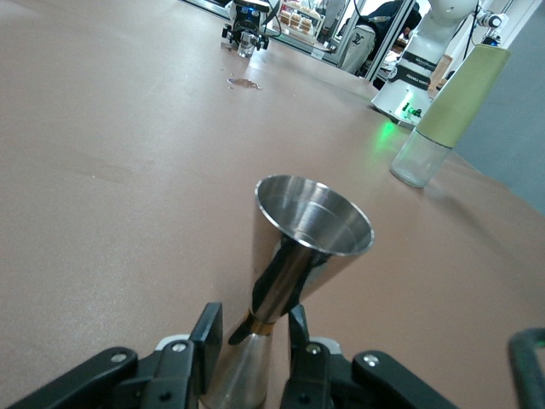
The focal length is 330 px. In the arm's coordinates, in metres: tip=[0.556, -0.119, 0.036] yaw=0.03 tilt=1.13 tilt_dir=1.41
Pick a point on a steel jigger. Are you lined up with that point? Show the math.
Steel jigger: pixel (294, 282)
Spot straight below the gripper: (254, 333)
Offset right in the image ~ -0.004 m
Offset up in the image ~ -0.020 m, after correcting for the viewing angle (in raw pixels, the point is above the landing spot)
Image right, in the arm's axes = (cos(yaw), sin(yaw)) = (cos(0.03), sin(0.03)) = (1.000, 0.030)
Image up, in the arm's axes = (-sin(yaw), cos(yaw)) = (-0.030, 1.000)
Move = offset right * image right + offset up * image up = -0.004 * (1.000, 0.030) + (-0.020) * (-0.030, 1.000) = (-0.003, -0.020) m
Goal = tip + move = (0.556, -0.119) + (-0.003, -0.020) = (0.553, -0.139) m
Length of the move = sqrt((-0.003)**2 + (-0.020)**2) = 0.02022 m
Lined up (within 0.02 m)? 0.02022 >= 0.02, so no
